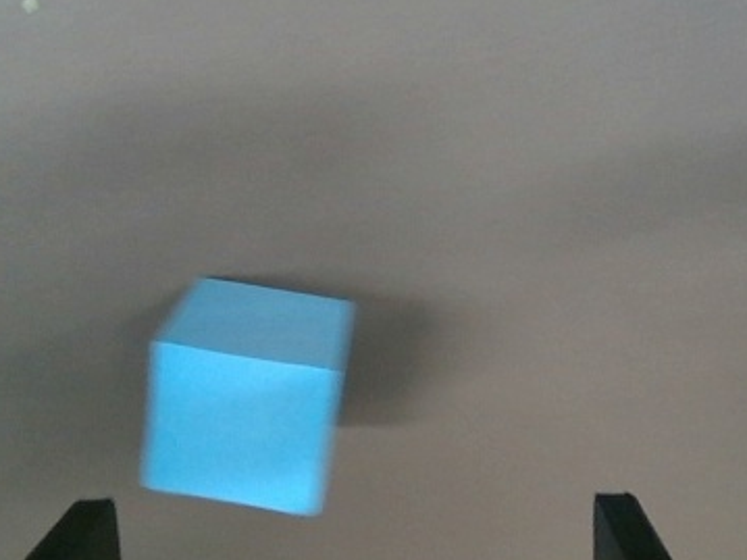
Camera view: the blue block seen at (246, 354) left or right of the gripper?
left
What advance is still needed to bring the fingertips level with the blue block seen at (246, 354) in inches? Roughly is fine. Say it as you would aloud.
three inches
